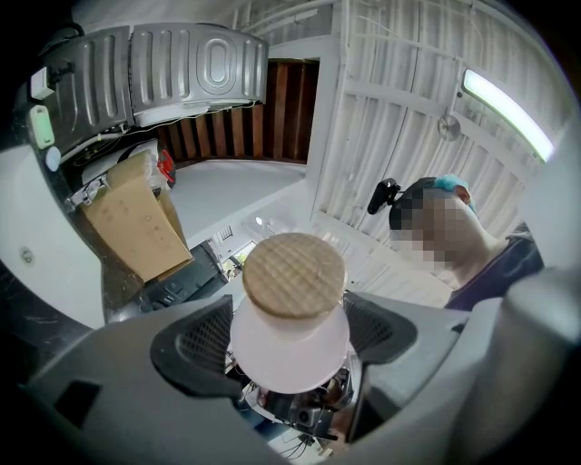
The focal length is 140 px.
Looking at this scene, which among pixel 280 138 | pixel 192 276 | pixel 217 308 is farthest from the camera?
pixel 280 138

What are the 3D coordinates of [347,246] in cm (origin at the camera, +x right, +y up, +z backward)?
(95.1, -29.0, -216.5)

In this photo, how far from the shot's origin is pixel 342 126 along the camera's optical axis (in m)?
1.24

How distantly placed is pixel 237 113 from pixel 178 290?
6.879ft

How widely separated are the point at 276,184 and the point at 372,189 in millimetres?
1153

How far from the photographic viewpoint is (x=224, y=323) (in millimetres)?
67

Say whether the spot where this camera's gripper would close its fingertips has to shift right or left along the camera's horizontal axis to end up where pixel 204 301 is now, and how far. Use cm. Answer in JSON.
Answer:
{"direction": "left", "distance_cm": 5.5}

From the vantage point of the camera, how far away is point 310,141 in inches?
55.05

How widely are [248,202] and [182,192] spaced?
0.87 m

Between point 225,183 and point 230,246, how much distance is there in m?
4.40

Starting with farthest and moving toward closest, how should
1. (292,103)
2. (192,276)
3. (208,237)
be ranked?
(292,103), (192,276), (208,237)

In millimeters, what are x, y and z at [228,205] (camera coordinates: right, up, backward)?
(-550, 210, -1148)

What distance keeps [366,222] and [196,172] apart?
2604 mm

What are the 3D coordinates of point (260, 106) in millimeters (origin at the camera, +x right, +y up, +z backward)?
(-364, 1491, -1309)

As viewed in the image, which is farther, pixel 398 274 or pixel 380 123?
pixel 398 274

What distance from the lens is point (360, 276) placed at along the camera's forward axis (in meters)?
2.27

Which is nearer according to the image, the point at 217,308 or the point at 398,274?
the point at 217,308

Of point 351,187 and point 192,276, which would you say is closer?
point 192,276

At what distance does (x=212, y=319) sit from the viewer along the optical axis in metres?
0.06

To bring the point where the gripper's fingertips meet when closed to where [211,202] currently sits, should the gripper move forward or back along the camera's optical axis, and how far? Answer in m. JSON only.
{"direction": "forward", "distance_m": 1.056}

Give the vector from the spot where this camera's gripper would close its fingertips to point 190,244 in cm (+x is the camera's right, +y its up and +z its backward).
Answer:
(-73.9, -6.1, -75.8)

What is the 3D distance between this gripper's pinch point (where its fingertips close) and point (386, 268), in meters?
2.37

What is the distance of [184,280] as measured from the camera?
1.05 m

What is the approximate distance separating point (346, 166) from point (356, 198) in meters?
0.43

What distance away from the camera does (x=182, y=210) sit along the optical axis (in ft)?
3.48

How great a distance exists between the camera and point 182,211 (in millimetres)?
1049

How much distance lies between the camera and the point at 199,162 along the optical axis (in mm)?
2094
